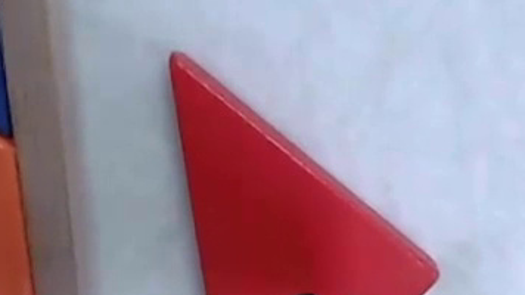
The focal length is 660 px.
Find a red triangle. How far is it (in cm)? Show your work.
Position in the image: (264, 195)
Opposite edges: (205, 288), (311, 159)
Apparent span = √((311 − 205)² + (288 − 159)²) = 167 px
Real span ≈ 3.5 cm
Depth = focal length × real span / apparent span = 660 × 3.5 / 167 = 13.8 cm
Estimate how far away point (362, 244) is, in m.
0.134
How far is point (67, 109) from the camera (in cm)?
13.6
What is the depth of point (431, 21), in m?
0.129
